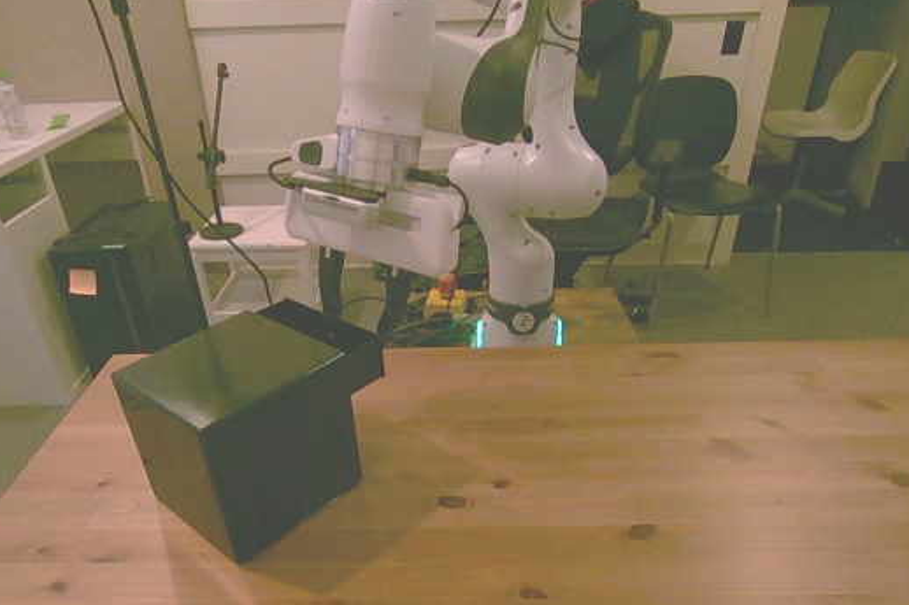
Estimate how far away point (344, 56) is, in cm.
62.7
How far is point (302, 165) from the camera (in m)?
0.692
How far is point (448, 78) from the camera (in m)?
0.672
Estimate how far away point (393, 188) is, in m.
0.667
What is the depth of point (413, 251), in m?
0.674
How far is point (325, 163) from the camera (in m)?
0.673
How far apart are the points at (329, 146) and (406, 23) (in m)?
0.130
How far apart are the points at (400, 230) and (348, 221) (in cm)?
6.3
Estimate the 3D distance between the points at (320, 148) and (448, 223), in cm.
15.0
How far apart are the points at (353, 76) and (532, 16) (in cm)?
21.9
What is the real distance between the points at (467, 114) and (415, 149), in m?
0.074
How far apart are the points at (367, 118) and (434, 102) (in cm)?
9.3
